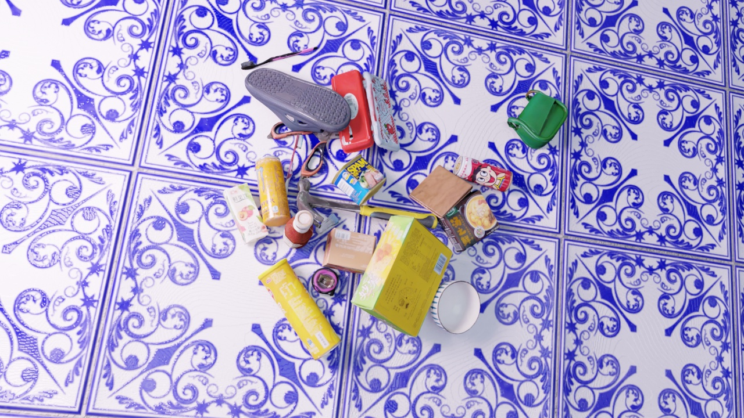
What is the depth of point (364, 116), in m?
1.180
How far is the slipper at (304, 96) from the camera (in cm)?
118.8
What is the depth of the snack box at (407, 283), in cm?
112.0
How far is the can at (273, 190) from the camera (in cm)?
114.3
